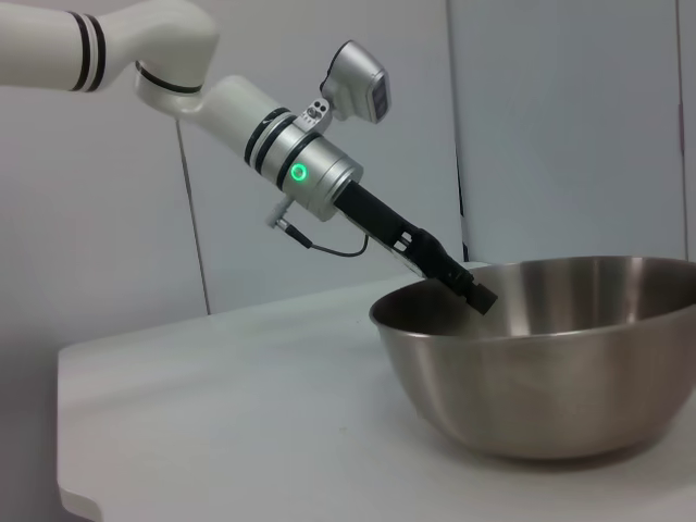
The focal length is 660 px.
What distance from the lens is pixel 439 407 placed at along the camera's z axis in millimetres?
397

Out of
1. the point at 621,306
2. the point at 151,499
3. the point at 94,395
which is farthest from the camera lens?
the point at 94,395

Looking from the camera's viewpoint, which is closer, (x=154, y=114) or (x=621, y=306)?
(x=621, y=306)

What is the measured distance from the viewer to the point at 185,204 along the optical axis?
84.3cm

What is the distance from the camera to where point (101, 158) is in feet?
2.608

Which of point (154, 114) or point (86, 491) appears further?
point (154, 114)

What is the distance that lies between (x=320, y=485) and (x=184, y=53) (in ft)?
1.091

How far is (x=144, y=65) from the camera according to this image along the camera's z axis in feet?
1.686

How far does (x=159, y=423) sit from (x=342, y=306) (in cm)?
35.9

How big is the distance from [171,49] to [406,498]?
1.189ft

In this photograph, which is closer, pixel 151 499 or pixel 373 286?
pixel 151 499

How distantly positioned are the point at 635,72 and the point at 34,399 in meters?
0.778

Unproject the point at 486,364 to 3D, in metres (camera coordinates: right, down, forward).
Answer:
(0.072, 0.056, 0.362)

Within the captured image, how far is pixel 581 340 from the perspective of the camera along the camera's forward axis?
0.343 m

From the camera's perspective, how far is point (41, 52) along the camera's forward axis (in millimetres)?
442

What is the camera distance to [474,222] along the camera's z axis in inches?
39.43

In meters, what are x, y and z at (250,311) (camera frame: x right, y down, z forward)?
(-0.139, 0.065, 0.871)

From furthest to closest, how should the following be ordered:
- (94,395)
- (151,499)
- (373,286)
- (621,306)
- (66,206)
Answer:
(373,286), (66,206), (94,395), (621,306), (151,499)

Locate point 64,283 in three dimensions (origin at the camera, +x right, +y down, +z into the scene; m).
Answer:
(-0.351, 0.025, 0.803)

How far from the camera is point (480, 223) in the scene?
990mm

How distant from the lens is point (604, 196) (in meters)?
0.758

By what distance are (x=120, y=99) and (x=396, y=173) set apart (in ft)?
1.250

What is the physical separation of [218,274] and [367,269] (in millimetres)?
217
